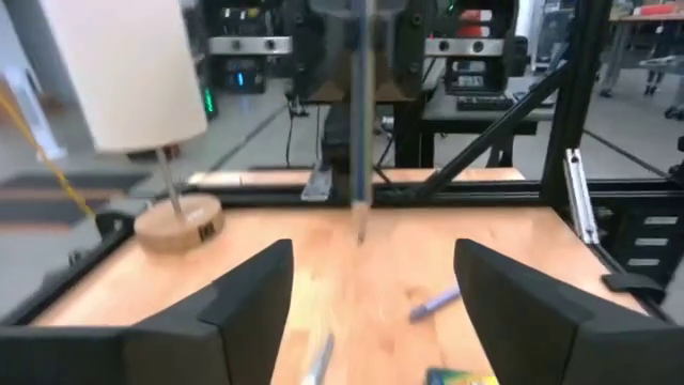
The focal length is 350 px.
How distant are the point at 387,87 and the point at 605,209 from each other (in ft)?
1.99

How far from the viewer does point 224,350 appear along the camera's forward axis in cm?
6.1

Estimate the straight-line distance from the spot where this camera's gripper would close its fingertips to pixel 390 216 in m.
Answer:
0.50

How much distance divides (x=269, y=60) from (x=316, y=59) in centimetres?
3.6

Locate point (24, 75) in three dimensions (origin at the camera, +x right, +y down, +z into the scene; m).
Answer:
(-3.467, -1.302, 3.712)

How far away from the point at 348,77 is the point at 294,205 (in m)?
0.50

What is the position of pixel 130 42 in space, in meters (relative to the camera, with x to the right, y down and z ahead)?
(-0.272, -0.195, 0.436)

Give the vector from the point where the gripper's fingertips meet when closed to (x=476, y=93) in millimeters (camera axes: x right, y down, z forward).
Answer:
(72, -83, 106)

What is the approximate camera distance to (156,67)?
0.46 metres

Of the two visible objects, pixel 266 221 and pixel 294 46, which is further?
pixel 266 221

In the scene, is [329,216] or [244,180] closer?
[329,216]

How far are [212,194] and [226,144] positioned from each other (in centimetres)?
331.2

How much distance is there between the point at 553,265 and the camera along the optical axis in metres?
0.46

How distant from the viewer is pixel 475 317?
9.4cm

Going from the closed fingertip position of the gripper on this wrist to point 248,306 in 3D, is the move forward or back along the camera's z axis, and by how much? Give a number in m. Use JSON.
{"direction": "back", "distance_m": 0.039}

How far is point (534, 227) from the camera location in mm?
545

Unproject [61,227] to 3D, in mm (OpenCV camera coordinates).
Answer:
(-2032, 226, 2458)

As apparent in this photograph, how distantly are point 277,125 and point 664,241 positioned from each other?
4.04 meters

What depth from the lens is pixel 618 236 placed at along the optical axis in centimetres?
59.6

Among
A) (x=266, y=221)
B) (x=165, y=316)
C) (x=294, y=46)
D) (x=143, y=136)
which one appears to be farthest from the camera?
(x=266, y=221)

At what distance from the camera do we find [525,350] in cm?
7.3

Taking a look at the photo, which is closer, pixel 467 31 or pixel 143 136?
pixel 467 31

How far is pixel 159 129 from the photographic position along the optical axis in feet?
1.55

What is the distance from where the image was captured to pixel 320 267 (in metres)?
0.49

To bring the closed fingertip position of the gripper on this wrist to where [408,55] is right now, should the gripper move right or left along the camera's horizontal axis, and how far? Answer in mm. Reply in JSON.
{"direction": "right", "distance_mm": 25}

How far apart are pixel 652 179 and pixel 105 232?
3.244 feet

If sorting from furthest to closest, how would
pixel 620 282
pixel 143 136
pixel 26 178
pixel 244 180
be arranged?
pixel 26 178 → pixel 244 180 → pixel 143 136 → pixel 620 282
